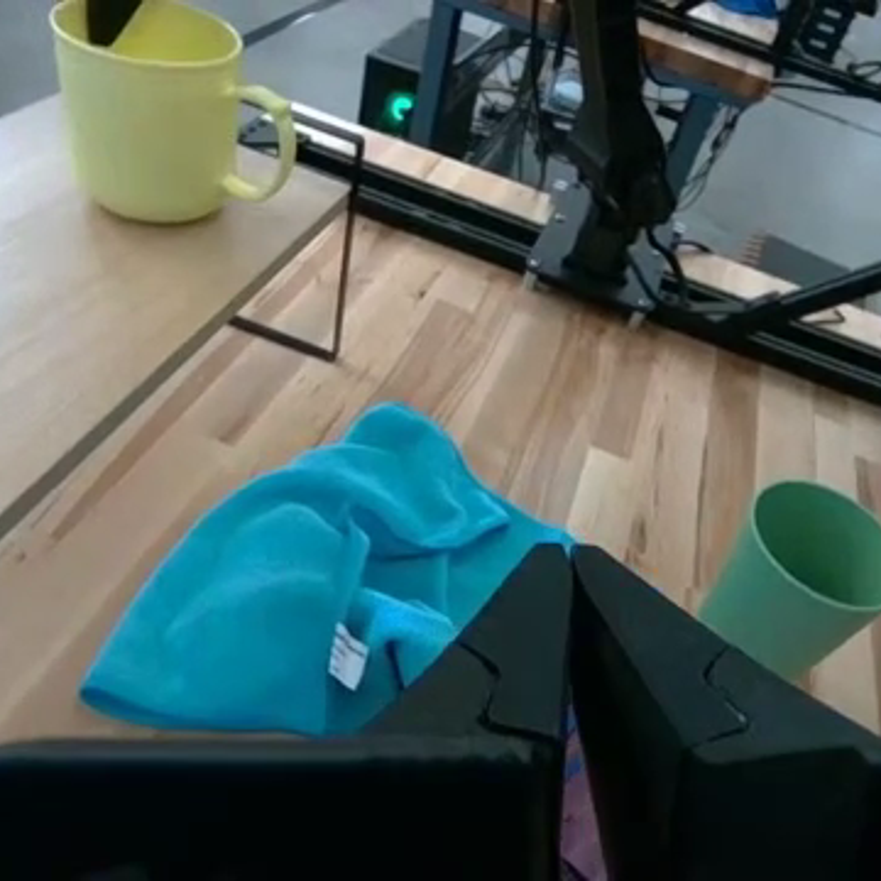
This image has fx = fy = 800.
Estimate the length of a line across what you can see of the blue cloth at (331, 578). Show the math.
True size ~ 23.7 cm
Edge pixels: (163, 726), (463, 463)
Size in the image = sqrt((463 - 163)**2 + (726 - 463)**2) = 399 px
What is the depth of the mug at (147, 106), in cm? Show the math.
True size ~ 9.5 cm
Edge pixels: (66, 121), (261, 87)
Size in the image = sqrt((261 - 66)**2 + (121 - 87)**2) = 198 px
Depth = focal length * true size / size in the image = 800 * 9.5 / 198 = 38.4 cm
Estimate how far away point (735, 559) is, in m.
0.429
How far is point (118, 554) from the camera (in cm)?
44.2
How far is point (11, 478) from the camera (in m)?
0.289
